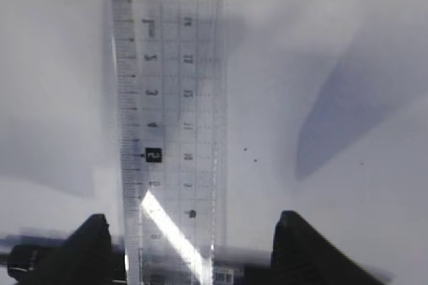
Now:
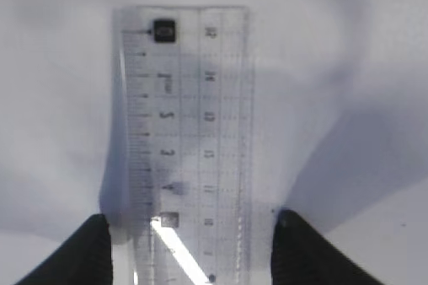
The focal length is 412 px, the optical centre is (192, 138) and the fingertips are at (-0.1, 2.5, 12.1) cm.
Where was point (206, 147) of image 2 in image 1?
[186, 88]
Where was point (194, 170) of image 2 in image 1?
[175, 109]
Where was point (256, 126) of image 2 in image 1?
[229, 69]
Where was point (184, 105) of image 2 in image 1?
[165, 49]
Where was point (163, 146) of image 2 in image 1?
[148, 87]
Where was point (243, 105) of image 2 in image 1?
[217, 49]
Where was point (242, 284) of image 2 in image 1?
[219, 217]
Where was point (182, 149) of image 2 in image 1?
[164, 90]
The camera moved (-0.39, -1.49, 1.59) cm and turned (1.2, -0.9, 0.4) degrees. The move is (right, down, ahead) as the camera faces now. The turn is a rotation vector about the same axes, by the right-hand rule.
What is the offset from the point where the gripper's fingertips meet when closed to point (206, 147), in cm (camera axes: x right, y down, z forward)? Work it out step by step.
Match in image 1: (186, 88)
Lens distortion: small
With the camera's turn undone = (186, 88) rotated by (-1.2, 0.9, -0.4) degrees = (192, 97)
Parallax in y = 97 - 147 = -50 px
Pixels from centre = 97 - 138 = -41 px
Depth = (focal length * move down - pixels from centre * move ahead) / parallax = (412 * (-1.49) - (-41) * 1.59) / (-50) = (-613.88 - (-65.19)) / (-50) = -548.69 / (-50) = 11.0 cm
Right of the camera = (x - centre x) * depth / focal length = (206 - 192) * 11.0 / 412 = 0.4 cm
Down from the camera = (y - centre y) * depth / focal length = (147 - 138) * 11.0 / 412 = 0.2 cm
From the fingertips = (right, down, depth) - fingertips = (0.4, 0.2, 11.0) - (-0.1, 2.5, 12.1) = (0.5, -2.3, -1.1) cm
Between the fingers? no
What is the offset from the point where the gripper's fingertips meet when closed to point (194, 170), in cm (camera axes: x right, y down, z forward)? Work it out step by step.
Match in image 1: (175, 109)
Lens distortion: small
With the camera's turn undone = (175, 109) rotated by (-1.2, 0.9, -0.4) degrees = (181, 118)
Parallax in y = 118 - 170 = -52 px
Pixels from centre = 118 - 138 = -20 px
Depth = (focal length * move down - pixels from centre * move ahead) / parallax = (412 * (-1.49) - (-20) * 1.59) / (-52) = (-613.88 - (-31.8)) / (-52) = -582.08 / (-52) = 11.2 cm
Right of the camera = (x - centre x) * depth / focal length = (194 - 192) * 11.2 / 412 = 0.1 cm
Down from the camera = (y - centre y) * depth / focal length = (170 - 138) * 11.2 / 412 = 0.9 cm
From the fingertips = (right, down, depth) - fingertips = (0.1, 0.9, 11.2) - (-0.1, 2.5, 12.1) = (0.2, -1.6, -0.9) cm
Between the fingers? no
